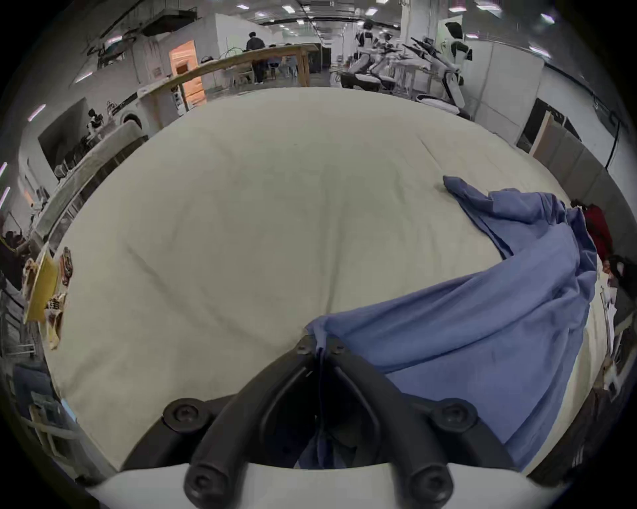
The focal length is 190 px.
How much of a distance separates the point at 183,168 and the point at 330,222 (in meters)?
0.27

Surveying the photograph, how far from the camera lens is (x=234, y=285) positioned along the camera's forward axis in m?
0.13

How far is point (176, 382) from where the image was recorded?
87mm

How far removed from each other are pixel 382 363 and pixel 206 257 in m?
0.16

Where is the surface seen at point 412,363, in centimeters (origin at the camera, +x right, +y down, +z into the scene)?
(6.9, 7.9, 11.3)

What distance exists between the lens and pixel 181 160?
258 millimetres

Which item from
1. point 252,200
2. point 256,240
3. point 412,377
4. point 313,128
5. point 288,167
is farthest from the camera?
point 313,128

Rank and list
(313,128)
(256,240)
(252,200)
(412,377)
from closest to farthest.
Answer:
(412,377)
(256,240)
(252,200)
(313,128)

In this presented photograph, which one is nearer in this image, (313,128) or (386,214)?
(386,214)

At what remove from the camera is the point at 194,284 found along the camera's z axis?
12.8cm

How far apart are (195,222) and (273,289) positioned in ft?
0.38

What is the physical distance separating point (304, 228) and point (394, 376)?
0.446ft

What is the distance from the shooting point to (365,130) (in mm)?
284

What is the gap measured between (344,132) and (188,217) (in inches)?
10.61

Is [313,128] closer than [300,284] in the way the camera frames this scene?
No

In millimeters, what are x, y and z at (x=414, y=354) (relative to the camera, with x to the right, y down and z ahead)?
(69, 71, 112)

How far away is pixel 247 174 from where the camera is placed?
206 mm

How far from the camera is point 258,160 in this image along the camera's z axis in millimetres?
224

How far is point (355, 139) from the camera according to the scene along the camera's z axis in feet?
0.85

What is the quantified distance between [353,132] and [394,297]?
284 mm

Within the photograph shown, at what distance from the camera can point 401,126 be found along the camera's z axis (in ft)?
1.04

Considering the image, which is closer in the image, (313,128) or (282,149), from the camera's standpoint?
(282,149)

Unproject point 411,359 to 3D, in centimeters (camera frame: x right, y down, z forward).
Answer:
(6.7, 7.5, 11.2)
